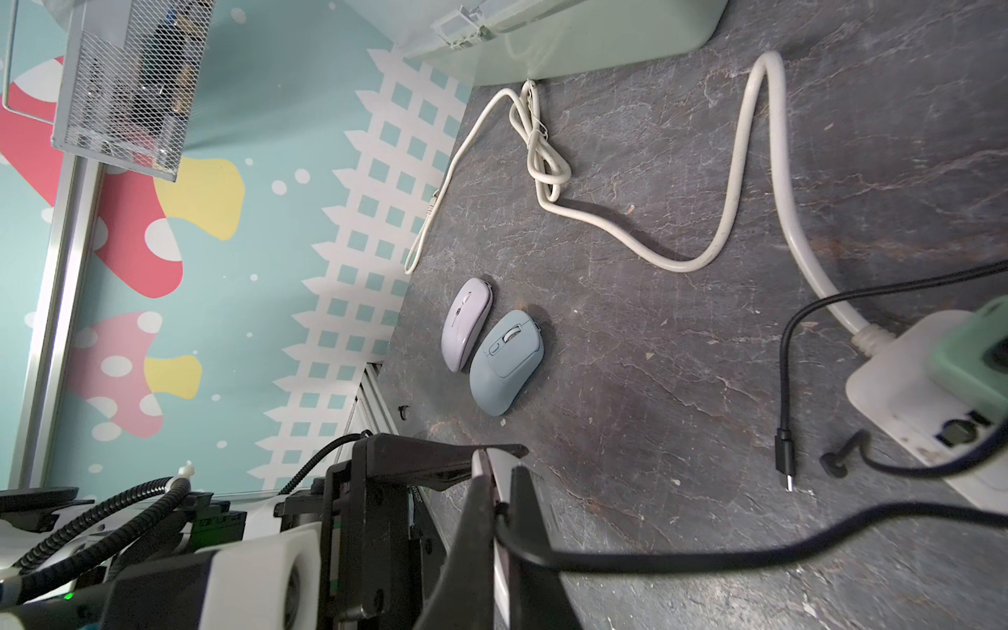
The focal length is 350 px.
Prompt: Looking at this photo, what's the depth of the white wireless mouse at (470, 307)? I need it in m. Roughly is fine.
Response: 0.41

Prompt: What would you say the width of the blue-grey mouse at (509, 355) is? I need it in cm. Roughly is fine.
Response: 6

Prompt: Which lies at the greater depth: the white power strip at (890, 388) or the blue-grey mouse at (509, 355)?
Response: blue-grey mouse

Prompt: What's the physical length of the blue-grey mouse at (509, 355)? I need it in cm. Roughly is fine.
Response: 10

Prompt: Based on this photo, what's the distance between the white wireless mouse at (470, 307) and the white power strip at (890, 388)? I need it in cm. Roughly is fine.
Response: 33

